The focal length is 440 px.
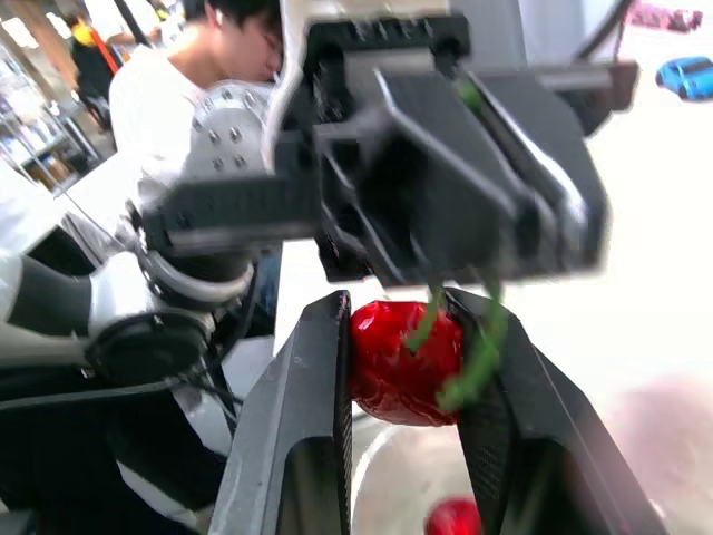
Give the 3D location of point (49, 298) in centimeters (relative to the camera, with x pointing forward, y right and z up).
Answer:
(25.3, -17.8, -1.6)

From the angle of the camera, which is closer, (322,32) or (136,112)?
(322,32)

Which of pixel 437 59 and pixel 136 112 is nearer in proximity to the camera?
pixel 437 59

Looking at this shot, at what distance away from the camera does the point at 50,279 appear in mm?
258

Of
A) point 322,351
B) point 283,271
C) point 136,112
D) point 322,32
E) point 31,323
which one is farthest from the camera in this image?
point 136,112

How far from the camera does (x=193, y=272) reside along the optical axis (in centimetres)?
24.7

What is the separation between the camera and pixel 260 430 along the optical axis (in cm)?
6.0

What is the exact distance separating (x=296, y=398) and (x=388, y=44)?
8.2 cm

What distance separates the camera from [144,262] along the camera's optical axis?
0.248 metres

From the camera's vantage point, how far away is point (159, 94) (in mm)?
827

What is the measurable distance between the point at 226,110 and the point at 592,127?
0.478 feet

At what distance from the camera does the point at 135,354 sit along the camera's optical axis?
10.45 inches

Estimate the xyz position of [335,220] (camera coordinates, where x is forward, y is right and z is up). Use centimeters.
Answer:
(8.5, -0.4, 1.0)

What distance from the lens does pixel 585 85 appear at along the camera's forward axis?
9.8 cm

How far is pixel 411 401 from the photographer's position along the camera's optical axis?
0.077m

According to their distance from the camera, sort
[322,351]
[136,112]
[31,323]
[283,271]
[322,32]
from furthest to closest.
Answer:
[136,112], [283,271], [31,323], [322,32], [322,351]

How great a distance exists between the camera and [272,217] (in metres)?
0.115

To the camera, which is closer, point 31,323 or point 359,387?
point 359,387

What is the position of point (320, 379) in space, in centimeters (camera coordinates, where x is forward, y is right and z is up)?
(6.5, -0.5, -1.6)

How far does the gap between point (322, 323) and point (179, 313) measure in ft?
0.689

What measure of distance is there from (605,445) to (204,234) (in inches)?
3.72

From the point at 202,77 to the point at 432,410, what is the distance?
0.945 meters
